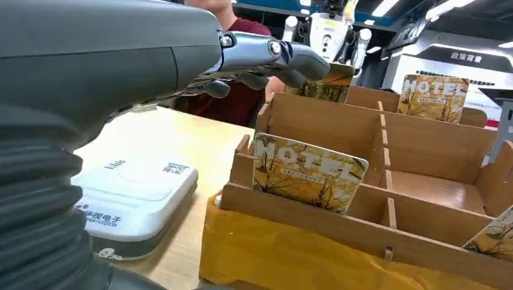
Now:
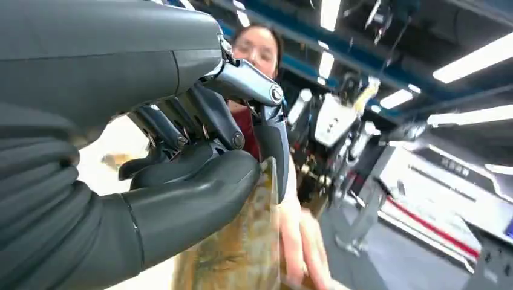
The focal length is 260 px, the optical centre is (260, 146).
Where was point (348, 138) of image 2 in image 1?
[345, 51]
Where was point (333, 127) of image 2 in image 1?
[328, 45]
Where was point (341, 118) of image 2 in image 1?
[333, 33]
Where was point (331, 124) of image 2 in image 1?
[324, 42]
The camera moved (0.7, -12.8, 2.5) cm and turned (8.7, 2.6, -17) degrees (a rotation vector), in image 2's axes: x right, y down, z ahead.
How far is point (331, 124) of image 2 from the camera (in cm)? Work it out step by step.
Same point in image 1: (324, 42)
Lens distortion: small
Corrected for the turn = (324, 42) rotated by (-8.7, -2.6, 17) degrees = (330, 106)
Shift in y = 106 - 124 = -18 px
Pixels from centre = 106 - 146 = -40 px
Depth = (focal length * move down - pixels from centre * move ahead) / shift = (260 * (-12.8) - (-40) * 2.5) / (-18) = (-3328 - (-100)) / (-18) = -3228 / (-18) = 179.3 cm
